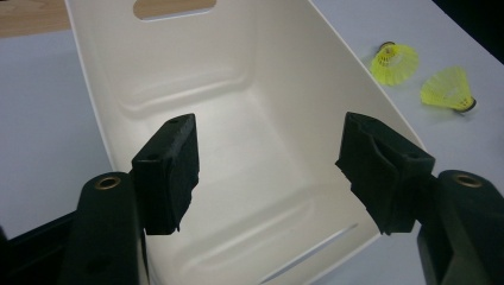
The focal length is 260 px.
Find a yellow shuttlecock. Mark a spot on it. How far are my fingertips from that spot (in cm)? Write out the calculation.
Where the fingertips would meet: at (275, 147), depth ≈ 11.2 cm
Yellow shuttlecock: at (394, 63), depth ≈ 42.0 cm
Forward = object depth − fingertip depth = 42.0 − 11.2 = 30.8 cm
Right of the fingertips ≈ 22.3 cm
Down from the fingertips ≈ -13.2 cm
Distance = √(forward² + right² + down²) = √(30.8² + 22.3² + (-13.2)²) = 40.3 cm
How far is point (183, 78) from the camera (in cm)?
32.8
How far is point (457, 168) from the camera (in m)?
0.363
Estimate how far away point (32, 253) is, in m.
0.062
